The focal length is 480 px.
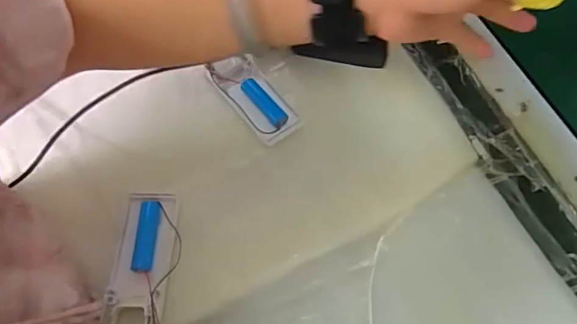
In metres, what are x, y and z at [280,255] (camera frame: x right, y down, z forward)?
(-0.006, 0.070, 0.359)

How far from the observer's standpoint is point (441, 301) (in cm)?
33.3

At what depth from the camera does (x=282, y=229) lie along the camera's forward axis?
0.367 m

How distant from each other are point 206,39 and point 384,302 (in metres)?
0.220

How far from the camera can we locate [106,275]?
1.140 feet

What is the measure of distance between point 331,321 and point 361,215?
81 millimetres

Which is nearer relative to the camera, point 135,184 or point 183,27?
point 183,27

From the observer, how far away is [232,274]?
1.157 feet

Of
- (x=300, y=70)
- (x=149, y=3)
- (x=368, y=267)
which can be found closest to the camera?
(x=149, y=3)

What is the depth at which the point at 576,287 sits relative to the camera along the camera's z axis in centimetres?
33.1

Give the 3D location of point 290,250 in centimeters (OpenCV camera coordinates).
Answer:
(0.2, 6.6, 36.1)

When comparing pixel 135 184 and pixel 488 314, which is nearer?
pixel 488 314

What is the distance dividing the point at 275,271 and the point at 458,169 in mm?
164

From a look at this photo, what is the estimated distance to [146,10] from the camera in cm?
30.5

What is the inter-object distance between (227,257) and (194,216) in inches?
1.59

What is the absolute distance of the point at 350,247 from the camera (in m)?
0.359

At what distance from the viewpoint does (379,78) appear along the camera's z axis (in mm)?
411

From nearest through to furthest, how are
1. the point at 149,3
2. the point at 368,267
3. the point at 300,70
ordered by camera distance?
the point at 149,3
the point at 368,267
the point at 300,70

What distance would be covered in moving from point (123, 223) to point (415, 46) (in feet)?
0.952

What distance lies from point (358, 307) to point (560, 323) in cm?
13.6

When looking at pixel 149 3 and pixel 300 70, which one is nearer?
pixel 149 3

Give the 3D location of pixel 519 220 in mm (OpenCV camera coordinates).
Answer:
(180, 46, 358)

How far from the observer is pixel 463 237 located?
0.349 meters
